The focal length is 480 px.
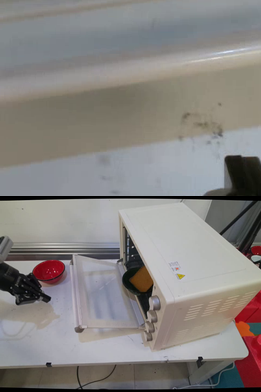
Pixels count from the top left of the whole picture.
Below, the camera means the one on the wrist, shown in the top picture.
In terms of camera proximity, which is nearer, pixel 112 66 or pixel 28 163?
pixel 112 66

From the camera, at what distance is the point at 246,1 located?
0.405 m

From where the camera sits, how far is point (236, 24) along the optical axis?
1.308 ft

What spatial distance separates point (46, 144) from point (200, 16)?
16.6 centimetres

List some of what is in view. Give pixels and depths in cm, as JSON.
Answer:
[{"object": "door handle", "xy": [164, 62], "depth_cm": 27.5}]

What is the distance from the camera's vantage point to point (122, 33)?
40.5 cm

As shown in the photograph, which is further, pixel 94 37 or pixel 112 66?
pixel 94 37

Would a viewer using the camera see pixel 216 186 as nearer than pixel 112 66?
No

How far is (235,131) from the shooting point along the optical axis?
36.6cm

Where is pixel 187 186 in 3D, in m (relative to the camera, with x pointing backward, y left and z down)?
(-0.354, -0.042, 0.066)

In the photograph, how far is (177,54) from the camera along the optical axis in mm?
275

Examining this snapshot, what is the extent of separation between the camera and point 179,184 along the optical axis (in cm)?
35.5

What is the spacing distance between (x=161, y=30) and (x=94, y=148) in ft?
0.378

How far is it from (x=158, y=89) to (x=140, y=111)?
2.4cm

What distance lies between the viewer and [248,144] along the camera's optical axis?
0.361 m

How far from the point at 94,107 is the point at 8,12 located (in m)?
0.140

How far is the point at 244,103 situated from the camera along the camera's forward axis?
14.70 inches

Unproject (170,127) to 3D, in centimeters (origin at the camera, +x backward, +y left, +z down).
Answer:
(-37.2, -3.1, 2.3)
